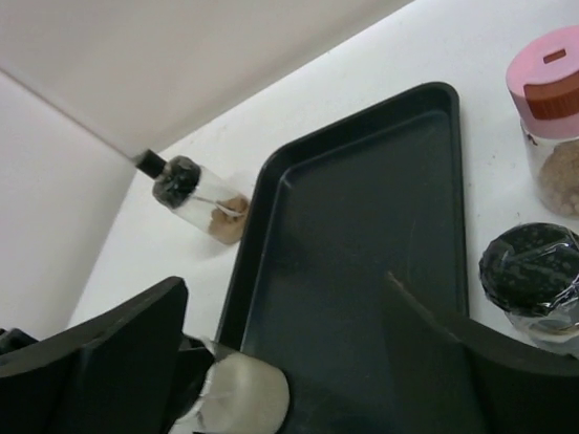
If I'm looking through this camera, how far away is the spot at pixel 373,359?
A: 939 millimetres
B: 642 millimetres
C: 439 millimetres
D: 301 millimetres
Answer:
D
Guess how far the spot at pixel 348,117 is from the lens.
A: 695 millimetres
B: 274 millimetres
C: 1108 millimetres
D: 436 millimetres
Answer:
D
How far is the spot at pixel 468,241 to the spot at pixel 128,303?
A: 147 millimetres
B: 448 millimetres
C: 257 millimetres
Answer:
C
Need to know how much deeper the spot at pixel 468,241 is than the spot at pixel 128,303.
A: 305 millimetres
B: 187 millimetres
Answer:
B
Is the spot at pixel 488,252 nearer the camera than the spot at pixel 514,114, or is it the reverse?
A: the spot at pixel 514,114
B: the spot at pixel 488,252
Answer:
B
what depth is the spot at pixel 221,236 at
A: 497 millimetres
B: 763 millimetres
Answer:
A
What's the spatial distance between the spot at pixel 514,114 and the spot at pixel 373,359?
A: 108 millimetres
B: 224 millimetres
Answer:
B
